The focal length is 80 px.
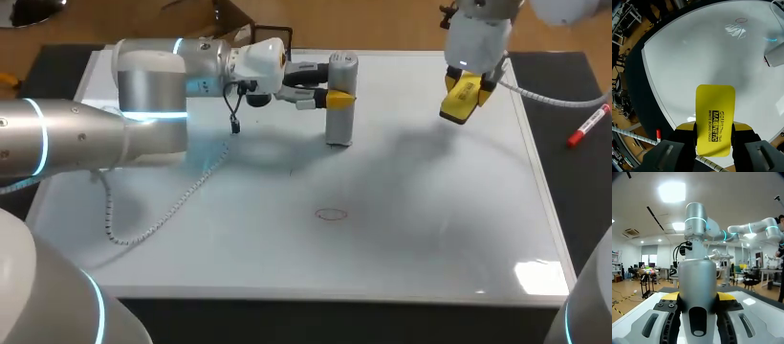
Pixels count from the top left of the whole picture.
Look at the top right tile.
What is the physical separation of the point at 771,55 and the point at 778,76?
0.071 metres

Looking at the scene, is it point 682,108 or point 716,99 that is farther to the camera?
point 682,108

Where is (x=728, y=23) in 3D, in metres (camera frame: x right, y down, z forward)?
(0.088, -0.205, 0.195)

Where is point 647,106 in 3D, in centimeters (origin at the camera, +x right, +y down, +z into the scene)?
(-18.7, 7.2, 24.7)

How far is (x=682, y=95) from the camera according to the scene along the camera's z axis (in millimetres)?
214

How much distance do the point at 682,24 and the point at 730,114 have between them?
0.310m

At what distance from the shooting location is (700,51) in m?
0.208

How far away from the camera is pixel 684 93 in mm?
213

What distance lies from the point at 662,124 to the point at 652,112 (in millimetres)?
53

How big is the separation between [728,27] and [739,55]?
10.6 cm

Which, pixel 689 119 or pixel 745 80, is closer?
pixel 745 80

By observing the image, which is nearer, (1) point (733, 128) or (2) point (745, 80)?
(1) point (733, 128)

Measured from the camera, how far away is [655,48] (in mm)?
246

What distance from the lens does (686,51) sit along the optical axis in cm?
21.8

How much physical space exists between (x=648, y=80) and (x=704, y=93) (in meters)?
0.239

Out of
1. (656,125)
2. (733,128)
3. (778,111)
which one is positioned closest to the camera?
(733,128)

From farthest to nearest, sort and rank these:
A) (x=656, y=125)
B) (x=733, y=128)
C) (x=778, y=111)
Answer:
(x=656, y=125)
(x=778, y=111)
(x=733, y=128)

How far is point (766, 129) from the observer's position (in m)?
0.158

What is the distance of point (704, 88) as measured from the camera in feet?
0.304

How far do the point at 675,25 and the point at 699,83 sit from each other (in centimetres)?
23.5

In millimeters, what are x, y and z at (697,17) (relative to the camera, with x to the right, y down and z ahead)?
(-17, -243, 218)

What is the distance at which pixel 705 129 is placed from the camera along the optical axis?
0.087 m

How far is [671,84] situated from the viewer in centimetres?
22.2
